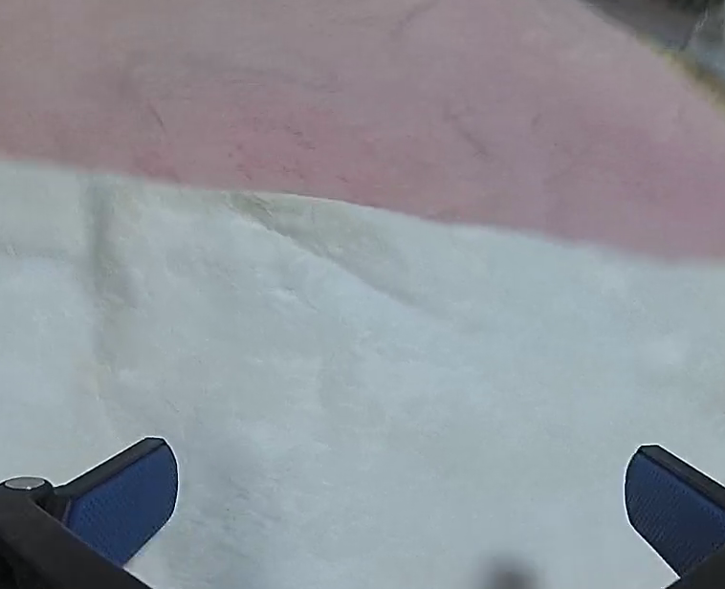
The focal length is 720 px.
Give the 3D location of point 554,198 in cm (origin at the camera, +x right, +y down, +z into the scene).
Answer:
(9.7, -4.9, 35.0)

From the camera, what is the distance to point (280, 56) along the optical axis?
1.236ft

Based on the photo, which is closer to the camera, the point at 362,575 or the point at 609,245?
the point at 362,575

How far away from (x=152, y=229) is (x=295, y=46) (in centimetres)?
21.9

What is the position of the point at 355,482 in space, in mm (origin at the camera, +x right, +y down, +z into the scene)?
(-2, 48, 177)

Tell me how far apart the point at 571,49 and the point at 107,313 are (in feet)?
1.85

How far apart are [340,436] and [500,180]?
0.20 m

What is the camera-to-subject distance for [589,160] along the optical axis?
411 mm

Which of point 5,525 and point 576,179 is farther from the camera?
point 576,179

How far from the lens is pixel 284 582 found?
0.15m

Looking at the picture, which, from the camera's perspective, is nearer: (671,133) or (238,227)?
(238,227)

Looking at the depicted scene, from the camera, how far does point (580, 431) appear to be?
214 mm

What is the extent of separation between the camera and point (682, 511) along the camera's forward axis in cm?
11.4

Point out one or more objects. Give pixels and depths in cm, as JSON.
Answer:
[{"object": "pink bedcover", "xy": [228, 49], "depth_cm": 36.2}, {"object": "pants", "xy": [323, 364], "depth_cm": 20.2}]

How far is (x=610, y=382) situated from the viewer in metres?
0.24

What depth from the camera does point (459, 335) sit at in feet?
0.75

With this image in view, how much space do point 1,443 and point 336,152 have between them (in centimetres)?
19.9

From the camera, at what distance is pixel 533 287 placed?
0.853ft
